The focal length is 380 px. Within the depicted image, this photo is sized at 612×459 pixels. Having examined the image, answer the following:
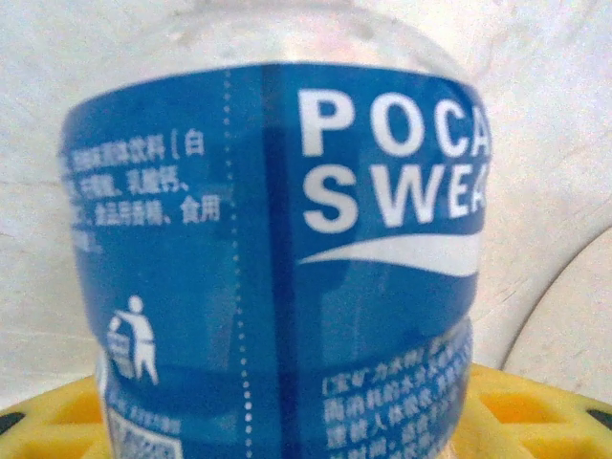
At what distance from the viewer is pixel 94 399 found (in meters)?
0.070

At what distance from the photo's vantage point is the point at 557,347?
17.1 cm

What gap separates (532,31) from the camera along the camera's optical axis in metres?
0.130

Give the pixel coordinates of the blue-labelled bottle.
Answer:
(277,249)

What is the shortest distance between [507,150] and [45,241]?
148 millimetres

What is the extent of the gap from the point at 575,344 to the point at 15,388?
21.7cm

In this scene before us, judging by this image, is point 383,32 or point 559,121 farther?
point 559,121

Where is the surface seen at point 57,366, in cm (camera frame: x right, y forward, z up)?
(-6.0, 9.2, -3.4)

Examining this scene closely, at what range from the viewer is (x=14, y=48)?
0.077 m

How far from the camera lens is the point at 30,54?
78 mm

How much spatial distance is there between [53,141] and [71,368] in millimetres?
55

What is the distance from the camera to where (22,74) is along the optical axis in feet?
0.255

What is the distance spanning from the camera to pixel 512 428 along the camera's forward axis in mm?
58

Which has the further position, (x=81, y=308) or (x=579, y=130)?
(x=579, y=130)

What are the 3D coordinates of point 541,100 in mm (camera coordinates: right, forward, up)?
(90, 139, 49)

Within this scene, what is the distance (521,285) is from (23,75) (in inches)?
7.01

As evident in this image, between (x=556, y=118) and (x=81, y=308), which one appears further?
(x=556, y=118)

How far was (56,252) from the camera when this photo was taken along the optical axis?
0.285ft
